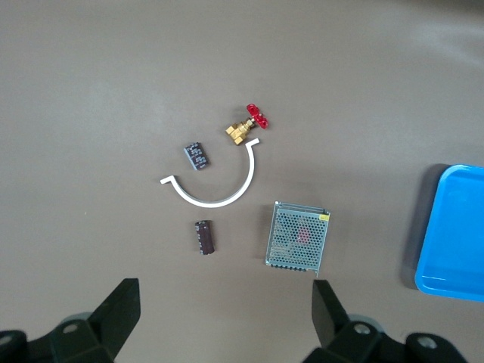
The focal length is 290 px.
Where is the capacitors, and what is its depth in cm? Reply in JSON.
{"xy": [203, 237], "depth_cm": 56.3}
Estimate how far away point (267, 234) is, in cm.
58.7
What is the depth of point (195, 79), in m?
0.54
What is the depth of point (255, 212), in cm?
58.1
